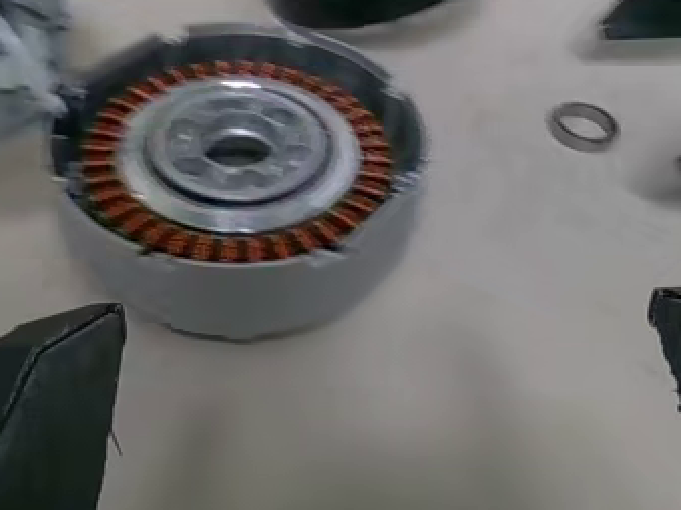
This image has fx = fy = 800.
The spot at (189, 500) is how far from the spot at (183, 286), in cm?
4 cm
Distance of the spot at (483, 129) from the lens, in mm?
227 mm
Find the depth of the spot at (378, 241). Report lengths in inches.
7 in
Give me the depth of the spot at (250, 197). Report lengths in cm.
17 cm
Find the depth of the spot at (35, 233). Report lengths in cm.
18 cm
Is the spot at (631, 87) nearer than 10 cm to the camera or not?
nope
